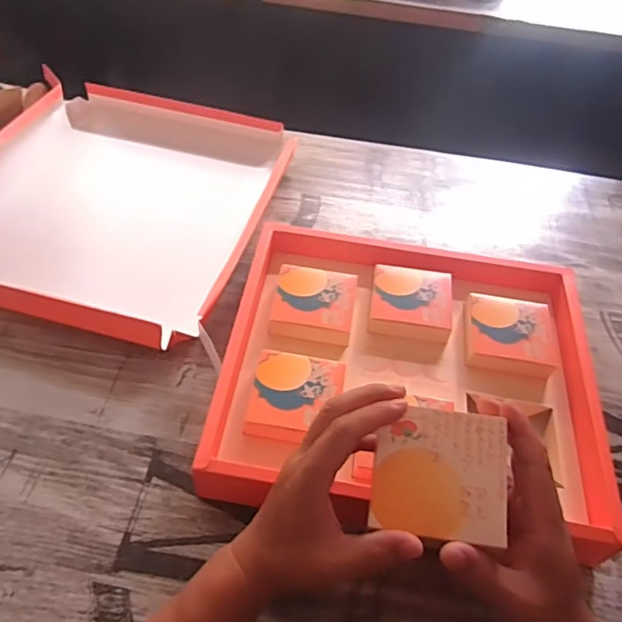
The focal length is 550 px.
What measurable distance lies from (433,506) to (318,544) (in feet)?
0.254

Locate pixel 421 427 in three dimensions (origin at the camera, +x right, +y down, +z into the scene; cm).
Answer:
(7.5, 8.0, 37.4)

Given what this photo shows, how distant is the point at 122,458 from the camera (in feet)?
1.696

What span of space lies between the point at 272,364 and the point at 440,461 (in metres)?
0.217

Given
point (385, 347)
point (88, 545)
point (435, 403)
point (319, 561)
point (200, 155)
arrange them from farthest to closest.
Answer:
1. point (200, 155)
2. point (385, 347)
3. point (435, 403)
4. point (88, 545)
5. point (319, 561)

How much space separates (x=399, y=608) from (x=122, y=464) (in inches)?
11.00

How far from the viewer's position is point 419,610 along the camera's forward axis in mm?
445

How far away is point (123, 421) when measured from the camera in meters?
0.544

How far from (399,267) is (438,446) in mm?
303

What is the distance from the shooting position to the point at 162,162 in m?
0.815

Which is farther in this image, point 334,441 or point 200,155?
point 200,155

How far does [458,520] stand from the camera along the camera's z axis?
34.5 cm

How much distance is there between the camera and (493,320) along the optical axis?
0.608 m

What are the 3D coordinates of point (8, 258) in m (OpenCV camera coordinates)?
(-0.375, -0.063, 0.683)

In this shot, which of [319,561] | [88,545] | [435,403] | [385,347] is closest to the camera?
[319,561]

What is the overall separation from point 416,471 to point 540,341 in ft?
0.951

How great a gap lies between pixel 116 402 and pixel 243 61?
1.476 metres

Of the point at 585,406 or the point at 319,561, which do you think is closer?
the point at 319,561

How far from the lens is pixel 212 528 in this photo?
1.566 feet

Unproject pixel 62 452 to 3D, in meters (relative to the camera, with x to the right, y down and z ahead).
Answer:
(-0.238, 0.136, 0.517)

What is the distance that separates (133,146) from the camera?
2.702 ft

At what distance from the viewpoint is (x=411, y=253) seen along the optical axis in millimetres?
667

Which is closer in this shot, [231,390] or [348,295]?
[231,390]
